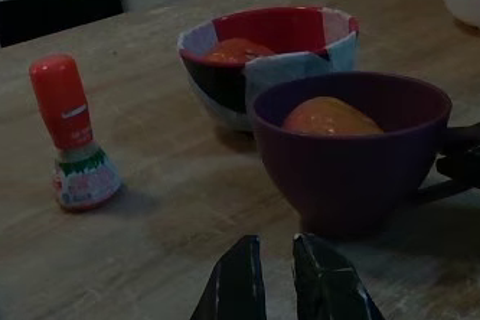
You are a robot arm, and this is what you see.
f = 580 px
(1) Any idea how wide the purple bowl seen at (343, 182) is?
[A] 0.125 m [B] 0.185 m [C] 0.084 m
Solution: C
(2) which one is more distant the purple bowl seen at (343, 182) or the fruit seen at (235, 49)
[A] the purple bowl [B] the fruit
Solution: B
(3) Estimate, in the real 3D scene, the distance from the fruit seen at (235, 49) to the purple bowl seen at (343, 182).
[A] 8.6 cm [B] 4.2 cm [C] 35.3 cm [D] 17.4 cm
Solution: D
